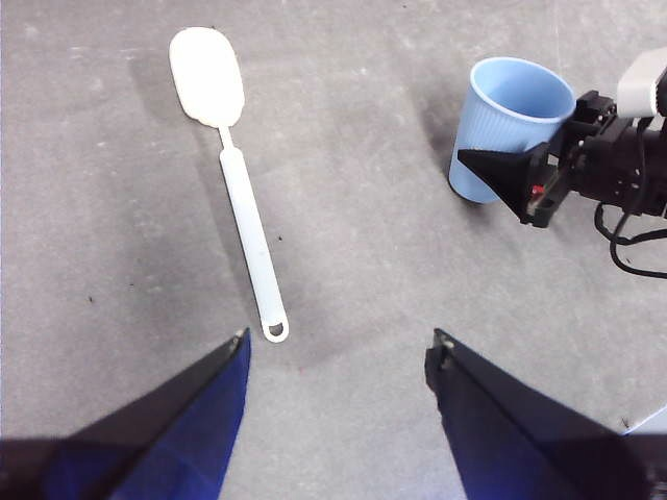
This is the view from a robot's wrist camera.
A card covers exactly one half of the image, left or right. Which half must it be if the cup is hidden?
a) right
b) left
a)
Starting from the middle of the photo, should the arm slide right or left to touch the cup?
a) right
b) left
a)
